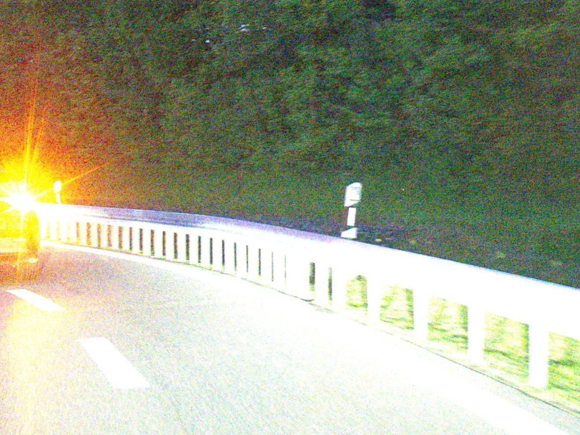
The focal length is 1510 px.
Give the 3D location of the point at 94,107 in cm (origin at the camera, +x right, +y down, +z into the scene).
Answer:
(-490, -274, 3765)

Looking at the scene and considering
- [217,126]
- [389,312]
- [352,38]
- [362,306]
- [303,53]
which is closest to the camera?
[389,312]

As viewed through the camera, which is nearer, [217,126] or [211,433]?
[211,433]

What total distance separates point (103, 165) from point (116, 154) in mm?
918

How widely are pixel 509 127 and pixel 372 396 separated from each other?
11123 mm

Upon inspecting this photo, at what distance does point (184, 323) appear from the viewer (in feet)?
49.0

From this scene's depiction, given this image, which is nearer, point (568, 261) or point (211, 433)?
point (211, 433)

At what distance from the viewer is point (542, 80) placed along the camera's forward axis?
1983cm

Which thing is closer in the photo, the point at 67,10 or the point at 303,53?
the point at 303,53

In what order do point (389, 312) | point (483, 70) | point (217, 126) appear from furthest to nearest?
point (217, 126) > point (483, 70) > point (389, 312)

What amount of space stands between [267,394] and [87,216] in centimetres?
1892

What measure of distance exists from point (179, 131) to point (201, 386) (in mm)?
23668

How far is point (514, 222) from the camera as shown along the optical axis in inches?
712

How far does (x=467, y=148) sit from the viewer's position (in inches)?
868

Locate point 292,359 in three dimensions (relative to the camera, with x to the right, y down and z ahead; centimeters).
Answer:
(2, 113, 1216)

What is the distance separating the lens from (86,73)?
37973 mm

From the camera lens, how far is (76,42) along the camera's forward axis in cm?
3814

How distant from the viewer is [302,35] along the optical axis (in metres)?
29.9

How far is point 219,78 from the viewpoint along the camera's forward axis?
1342 inches

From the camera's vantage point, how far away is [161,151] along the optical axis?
3532 cm

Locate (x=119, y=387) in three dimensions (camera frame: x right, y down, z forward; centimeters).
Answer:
(-122, 121, 1077)

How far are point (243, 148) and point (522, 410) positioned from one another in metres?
22.2

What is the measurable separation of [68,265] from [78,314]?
789 centimetres
